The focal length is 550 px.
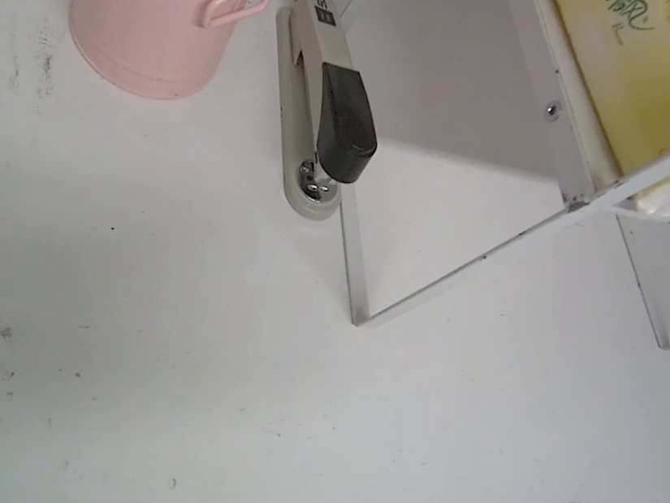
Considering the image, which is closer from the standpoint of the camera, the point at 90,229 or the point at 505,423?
the point at 90,229

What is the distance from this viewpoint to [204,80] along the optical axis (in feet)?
1.054

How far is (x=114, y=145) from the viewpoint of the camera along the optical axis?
289 mm

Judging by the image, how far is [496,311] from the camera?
0.387 metres

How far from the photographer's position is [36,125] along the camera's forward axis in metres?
0.271

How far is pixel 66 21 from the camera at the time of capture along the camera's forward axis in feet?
0.984

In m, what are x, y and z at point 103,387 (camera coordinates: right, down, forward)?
(-0.107, 0.058, 0.247)

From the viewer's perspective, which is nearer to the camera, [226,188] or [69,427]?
[69,427]

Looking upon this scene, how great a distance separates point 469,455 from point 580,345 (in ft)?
0.450

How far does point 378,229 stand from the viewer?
0.363m

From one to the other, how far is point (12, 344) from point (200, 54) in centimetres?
16.6

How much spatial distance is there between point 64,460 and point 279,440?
0.331 feet

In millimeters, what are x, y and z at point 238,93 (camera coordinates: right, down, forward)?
(-63, -95, 344)

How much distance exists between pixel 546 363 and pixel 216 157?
0.259 m

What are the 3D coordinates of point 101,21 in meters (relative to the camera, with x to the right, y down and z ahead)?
(-0.123, -0.113, 0.273)

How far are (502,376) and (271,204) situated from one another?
183 mm

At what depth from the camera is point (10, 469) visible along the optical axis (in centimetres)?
21.9

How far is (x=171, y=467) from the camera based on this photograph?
250 mm

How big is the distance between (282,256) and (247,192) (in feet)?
0.135

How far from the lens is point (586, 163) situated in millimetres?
199

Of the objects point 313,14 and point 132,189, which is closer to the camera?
point 132,189

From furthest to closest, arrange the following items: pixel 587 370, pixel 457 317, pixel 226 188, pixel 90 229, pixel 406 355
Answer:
pixel 587 370 → pixel 457 317 → pixel 406 355 → pixel 226 188 → pixel 90 229

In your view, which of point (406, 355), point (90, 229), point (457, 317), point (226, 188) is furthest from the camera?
point (457, 317)
